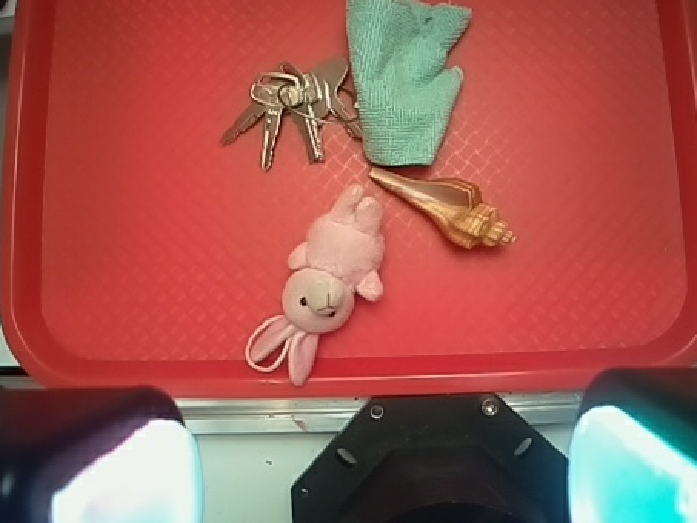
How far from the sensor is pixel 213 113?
0.300 meters

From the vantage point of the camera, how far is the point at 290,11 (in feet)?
0.984

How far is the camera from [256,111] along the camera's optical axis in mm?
294

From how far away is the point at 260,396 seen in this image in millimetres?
283

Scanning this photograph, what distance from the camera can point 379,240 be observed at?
26.9cm

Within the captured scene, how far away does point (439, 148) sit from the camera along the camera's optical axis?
0.951 ft

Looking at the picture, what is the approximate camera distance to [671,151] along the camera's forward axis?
0.924 ft

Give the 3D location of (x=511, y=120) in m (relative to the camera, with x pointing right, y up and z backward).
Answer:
(0.095, 0.082, -0.288)

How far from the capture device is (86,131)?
305mm

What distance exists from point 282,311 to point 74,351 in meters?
0.127

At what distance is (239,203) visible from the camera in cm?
29.7

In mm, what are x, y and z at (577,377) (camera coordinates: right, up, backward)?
(124, -63, -271)

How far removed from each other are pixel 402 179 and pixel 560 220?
95 millimetres

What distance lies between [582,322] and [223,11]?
28.2cm

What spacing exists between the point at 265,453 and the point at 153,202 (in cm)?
15.9

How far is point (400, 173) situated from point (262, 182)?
8.1 centimetres

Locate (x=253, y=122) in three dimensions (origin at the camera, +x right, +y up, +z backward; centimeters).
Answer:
(-5.6, 8.1, -29.5)

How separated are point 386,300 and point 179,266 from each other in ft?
0.400
